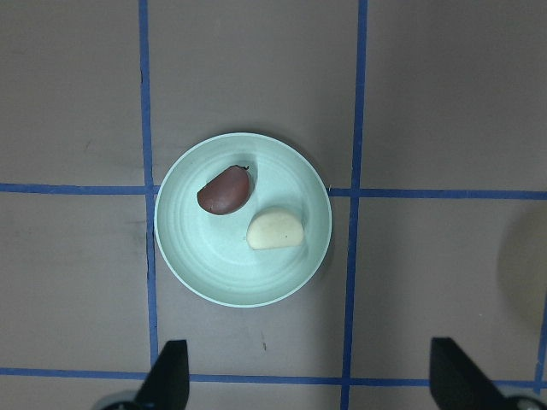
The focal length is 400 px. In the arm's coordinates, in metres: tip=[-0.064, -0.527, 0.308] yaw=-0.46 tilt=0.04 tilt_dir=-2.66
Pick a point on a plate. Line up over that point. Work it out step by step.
Plate: pixel (203, 248)
Where the gripper would land: (294, 223)
Gap right in the picture ≈ -0.107 m
Gap up in the picture ≈ -0.036 m
Picture right, in the arm's axes = (cos(yaw), sin(yaw)) = (cos(-0.46), sin(-0.46)) = (0.896, -0.444)
Picture up, in the arm's axes = (-sin(yaw), cos(yaw)) = (0.444, 0.896)
Move = gap right × picture right + gap up × picture up = -0.107 × (0.896, -0.444) + (-0.036) × (0.444, 0.896) = (-0.112, 0.015) m
Target = tip + move = (-0.064, -0.527) + (-0.112, 0.015) = (-0.176, -0.512) m
Distance to move = √((-0.112)² + 0.015²) = 0.113 m
Already lined up (within 0.02 m)? 0.113 ≥ 0.02, so no
